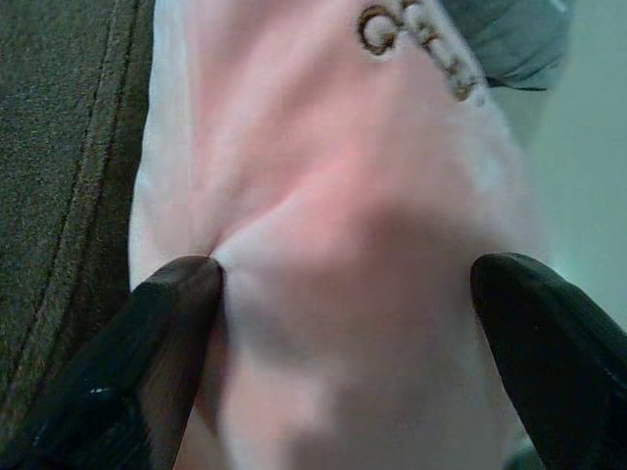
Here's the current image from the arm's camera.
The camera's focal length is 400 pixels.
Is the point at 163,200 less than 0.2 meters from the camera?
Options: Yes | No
Yes
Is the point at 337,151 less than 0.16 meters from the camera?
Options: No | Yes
Yes
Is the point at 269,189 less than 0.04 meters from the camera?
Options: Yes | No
No
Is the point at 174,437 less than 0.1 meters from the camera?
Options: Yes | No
Yes
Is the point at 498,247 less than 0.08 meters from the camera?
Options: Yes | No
No
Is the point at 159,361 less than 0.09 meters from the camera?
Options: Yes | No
Yes
